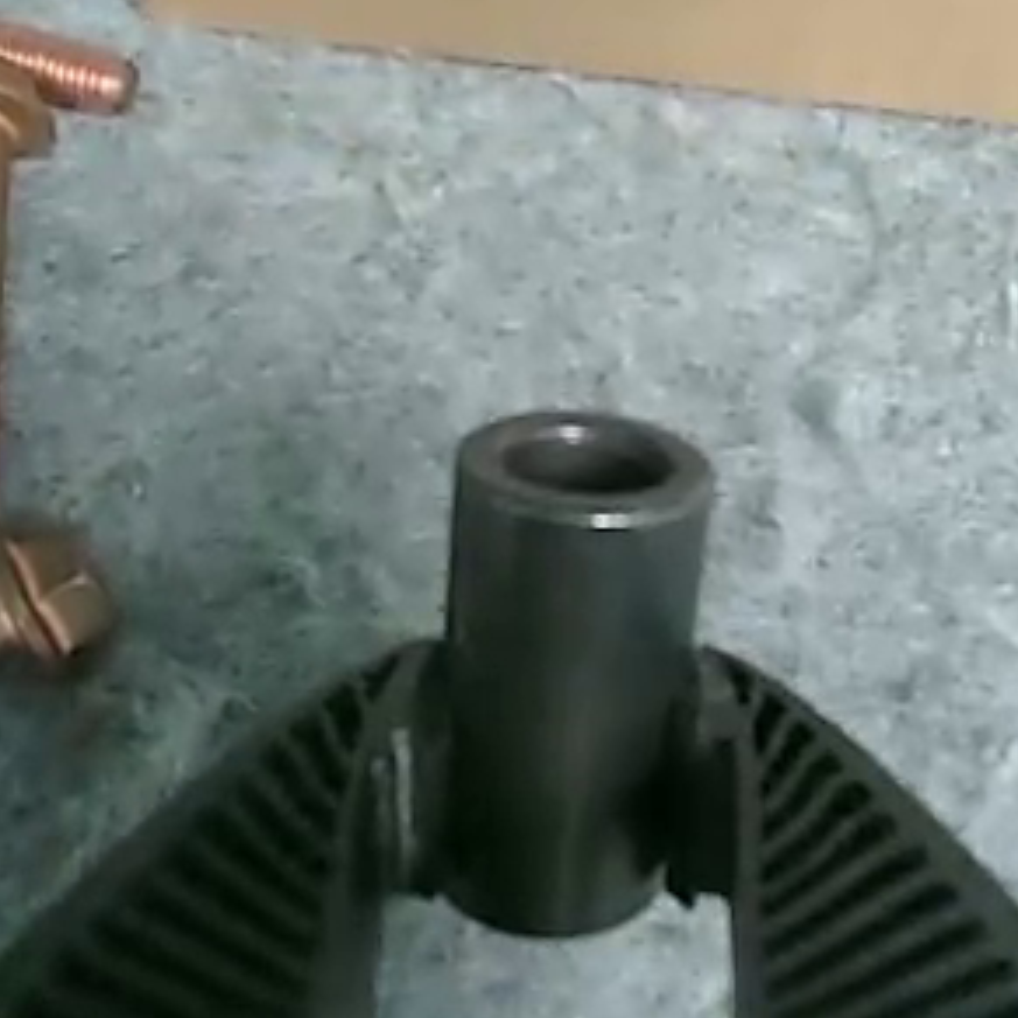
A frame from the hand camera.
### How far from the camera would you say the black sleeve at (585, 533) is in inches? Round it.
4 inches

